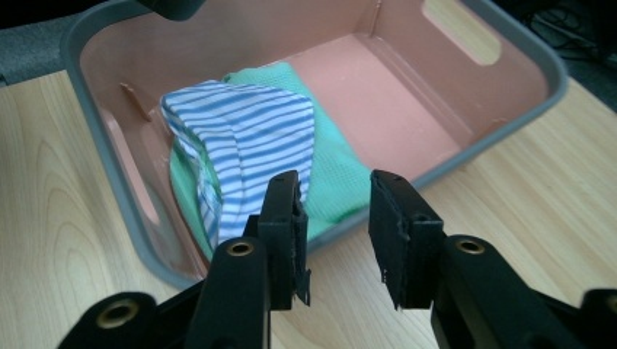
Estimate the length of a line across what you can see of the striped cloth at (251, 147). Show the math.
Physical size: about 9.2 cm
Endpoints: (192, 169), (313, 126)
Apparent size = sqrt((313 - 192)^2 + (169 - 126)^2) = 128 px
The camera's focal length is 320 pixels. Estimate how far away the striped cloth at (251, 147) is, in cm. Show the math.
Depth = focal length * physical size / apparent size = 320 * 9.2 / 128 = 23.0 cm
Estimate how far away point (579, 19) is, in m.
1.476
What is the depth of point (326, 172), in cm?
22.5
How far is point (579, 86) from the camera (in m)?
0.323
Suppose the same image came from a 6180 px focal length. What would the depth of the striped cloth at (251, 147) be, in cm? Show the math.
Depth = focal length * physical size / apparent size = 6180 * 9.2 / 128 = 444.2 cm
